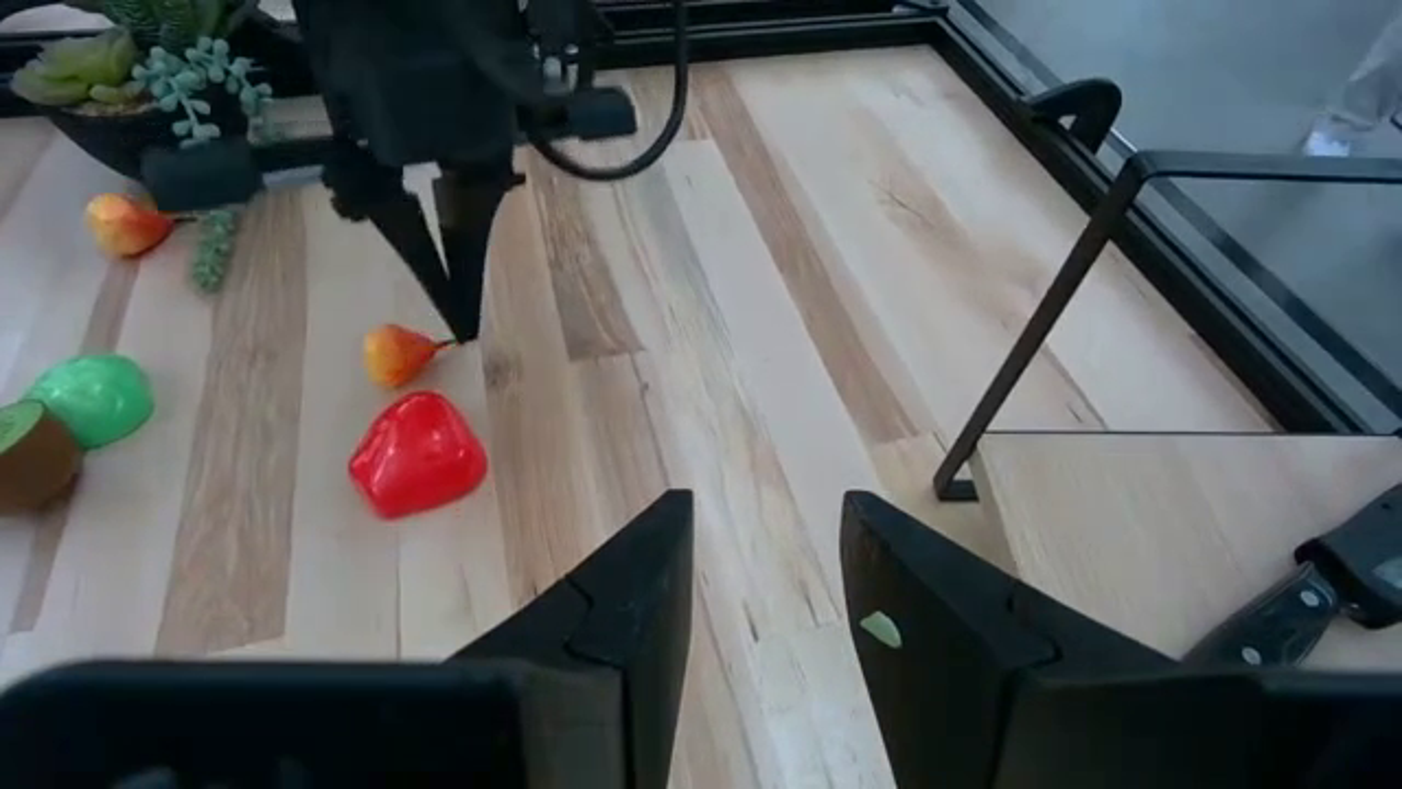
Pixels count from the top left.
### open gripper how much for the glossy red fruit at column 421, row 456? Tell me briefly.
roughly 2.0 in

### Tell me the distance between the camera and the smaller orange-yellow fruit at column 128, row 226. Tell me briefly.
Looks like 15.2 in.

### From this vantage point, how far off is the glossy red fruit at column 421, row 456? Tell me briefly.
Maybe 12.0 in.

